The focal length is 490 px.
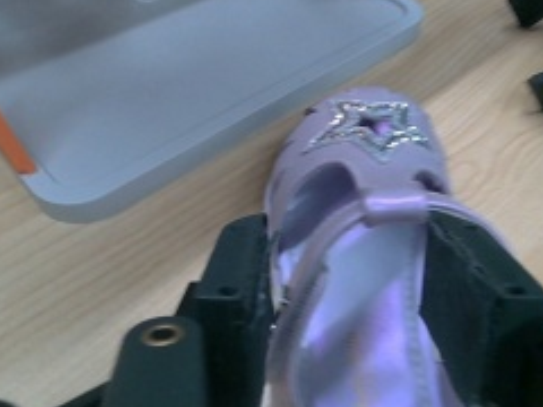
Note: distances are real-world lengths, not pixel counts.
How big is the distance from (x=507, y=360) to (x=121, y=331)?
0.139 meters

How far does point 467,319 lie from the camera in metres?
0.078

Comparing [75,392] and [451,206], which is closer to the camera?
[451,206]

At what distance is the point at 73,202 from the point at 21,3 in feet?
0.540

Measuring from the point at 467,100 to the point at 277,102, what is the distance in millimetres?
103

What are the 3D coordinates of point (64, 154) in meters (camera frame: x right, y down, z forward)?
(-0.089, -0.021, 0.218)

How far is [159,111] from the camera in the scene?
237 mm

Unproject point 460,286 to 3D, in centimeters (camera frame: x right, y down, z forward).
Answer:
(3.2, 1.4, 8.1)

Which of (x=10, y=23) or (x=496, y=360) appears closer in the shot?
(x=496, y=360)

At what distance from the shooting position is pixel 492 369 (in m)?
0.072

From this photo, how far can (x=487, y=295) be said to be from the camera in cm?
7.2

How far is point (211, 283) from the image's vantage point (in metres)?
0.078

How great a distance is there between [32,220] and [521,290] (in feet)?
0.630

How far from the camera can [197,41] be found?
0.275 meters

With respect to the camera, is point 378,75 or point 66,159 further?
point 378,75

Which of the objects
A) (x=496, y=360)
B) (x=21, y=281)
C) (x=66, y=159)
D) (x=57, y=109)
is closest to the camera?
(x=496, y=360)

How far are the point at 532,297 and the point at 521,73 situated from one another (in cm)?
24.8

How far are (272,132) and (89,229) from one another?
9.5 cm

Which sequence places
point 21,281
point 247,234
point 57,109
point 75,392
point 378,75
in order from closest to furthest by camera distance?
point 247,234, point 75,392, point 21,281, point 57,109, point 378,75

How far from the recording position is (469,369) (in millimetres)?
77

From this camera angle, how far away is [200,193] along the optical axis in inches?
8.54

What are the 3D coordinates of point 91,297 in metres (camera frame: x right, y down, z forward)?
(-0.067, 0.035, 0.184)

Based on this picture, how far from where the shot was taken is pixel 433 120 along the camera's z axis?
248 millimetres
